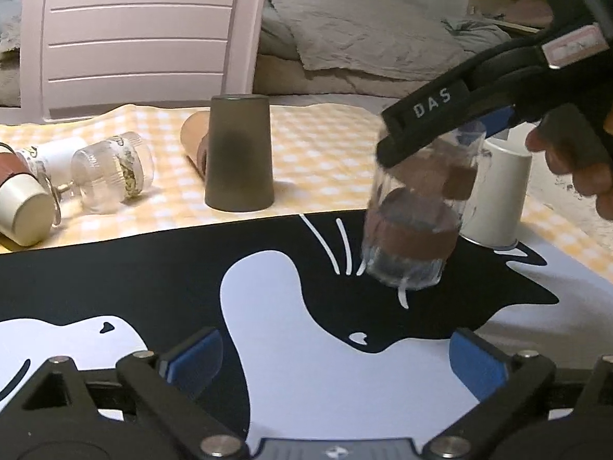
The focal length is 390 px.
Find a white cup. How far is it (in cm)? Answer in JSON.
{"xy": [501, 196], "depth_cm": 37.6}
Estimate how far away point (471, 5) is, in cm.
152.4
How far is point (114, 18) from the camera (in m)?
0.577
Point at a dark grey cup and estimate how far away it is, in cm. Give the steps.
Location: (239, 151)
Opposite edges: (205, 155), (271, 151)
Apparent span = sqrt((271 - 205)^2 + (155 - 151)^2) = 66 px
Physical span ≈ 6.8 cm
Distance from the camera = focal length * physical span / apparent span = 390 * 6.8 / 66 = 40.2 cm
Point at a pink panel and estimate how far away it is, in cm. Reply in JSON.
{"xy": [144, 19], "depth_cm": 60.8}
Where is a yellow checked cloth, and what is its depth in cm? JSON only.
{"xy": [326, 138], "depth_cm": 63.8}
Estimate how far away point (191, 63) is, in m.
0.704
